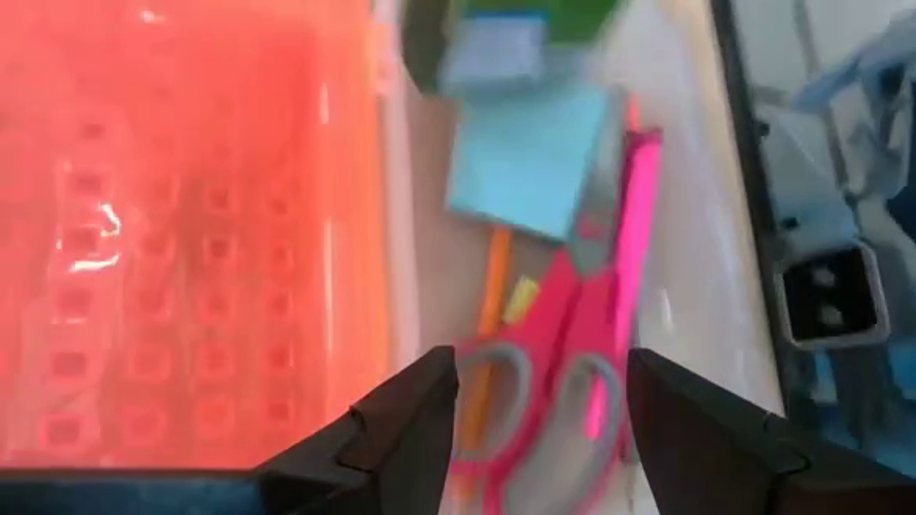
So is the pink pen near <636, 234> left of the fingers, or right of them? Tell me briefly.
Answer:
The pink pen near <636, 234>? right.
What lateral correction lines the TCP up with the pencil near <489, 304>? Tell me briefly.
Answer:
About 16 mm left, I think.
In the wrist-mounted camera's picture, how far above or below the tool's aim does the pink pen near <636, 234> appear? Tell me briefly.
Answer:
5 mm up in the wrist view.
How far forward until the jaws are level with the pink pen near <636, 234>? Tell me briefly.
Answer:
103 mm forward.
